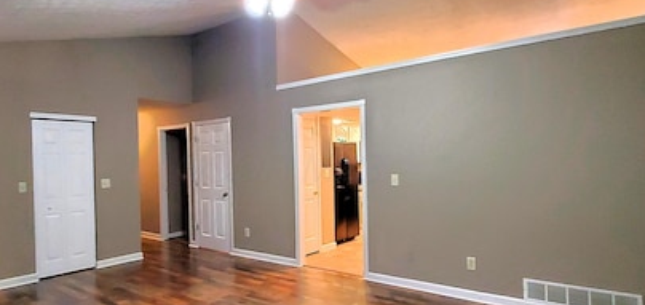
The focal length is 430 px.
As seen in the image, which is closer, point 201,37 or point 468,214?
point 468,214

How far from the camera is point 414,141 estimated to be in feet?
14.9

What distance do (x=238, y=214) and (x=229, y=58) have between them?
2260 millimetres

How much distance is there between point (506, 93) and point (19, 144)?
510 cm

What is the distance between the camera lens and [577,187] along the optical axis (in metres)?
3.69

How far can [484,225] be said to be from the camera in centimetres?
411

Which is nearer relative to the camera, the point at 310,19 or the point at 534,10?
the point at 534,10

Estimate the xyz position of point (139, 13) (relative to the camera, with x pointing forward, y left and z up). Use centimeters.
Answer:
(432, 189, 143)

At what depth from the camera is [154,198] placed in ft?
24.4

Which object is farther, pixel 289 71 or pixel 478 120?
pixel 289 71

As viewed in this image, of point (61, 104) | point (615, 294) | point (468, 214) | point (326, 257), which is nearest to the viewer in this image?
point (615, 294)

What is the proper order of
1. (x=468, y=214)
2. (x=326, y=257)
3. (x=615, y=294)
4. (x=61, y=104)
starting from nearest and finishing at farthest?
(x=615, y=294) < (x=468, y=214) < (x=61, y=104) < (x=326, y=257)

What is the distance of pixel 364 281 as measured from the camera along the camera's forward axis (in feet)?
15.6

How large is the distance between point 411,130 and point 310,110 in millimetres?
1360

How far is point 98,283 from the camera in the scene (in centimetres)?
460

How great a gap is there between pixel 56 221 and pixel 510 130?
16.7 ft

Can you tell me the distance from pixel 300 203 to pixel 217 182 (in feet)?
5.18

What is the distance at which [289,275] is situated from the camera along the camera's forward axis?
16.4 feet

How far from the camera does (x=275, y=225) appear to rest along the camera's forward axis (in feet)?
18.7

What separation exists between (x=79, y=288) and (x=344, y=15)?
4591 mm

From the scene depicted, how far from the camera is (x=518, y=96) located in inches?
155

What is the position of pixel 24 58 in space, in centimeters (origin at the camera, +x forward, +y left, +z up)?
(467, 342, 108)

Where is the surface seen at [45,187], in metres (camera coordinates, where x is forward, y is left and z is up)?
(4.88, 3.34, -0.42)
